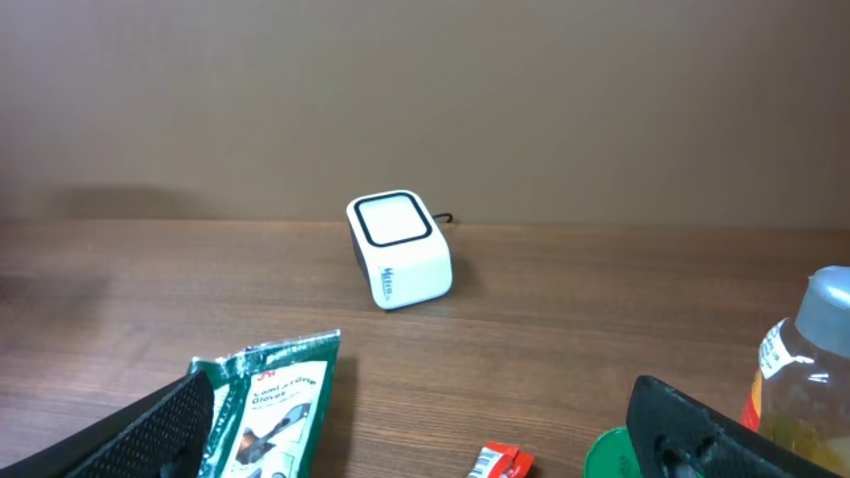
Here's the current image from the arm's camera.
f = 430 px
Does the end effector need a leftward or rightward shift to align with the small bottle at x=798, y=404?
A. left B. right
B. right
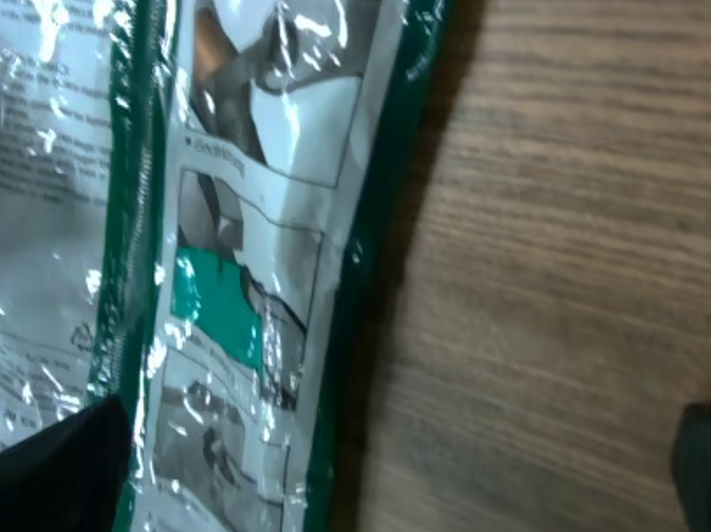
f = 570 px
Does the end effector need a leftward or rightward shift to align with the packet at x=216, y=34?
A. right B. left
B. left
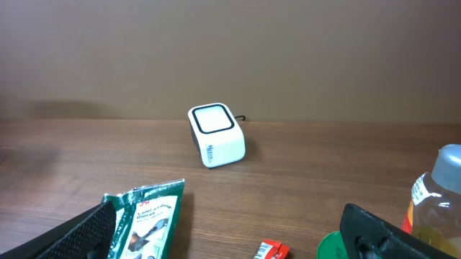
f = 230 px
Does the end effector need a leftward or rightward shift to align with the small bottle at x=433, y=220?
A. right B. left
A. right
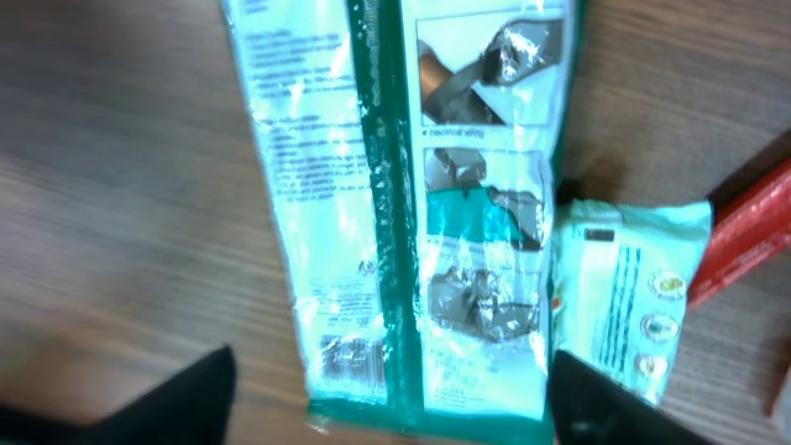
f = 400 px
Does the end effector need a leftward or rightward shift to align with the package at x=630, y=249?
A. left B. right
B. right
